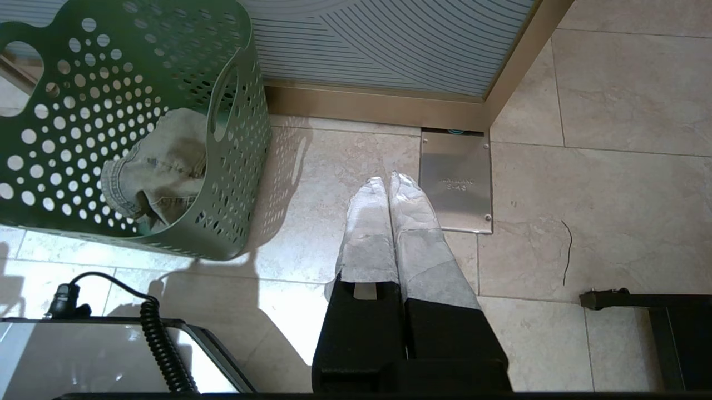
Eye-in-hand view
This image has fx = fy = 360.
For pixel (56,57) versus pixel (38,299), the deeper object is pixel (38,299).
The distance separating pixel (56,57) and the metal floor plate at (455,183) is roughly 68.7 cm.
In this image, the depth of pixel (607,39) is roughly 78.1 cm.
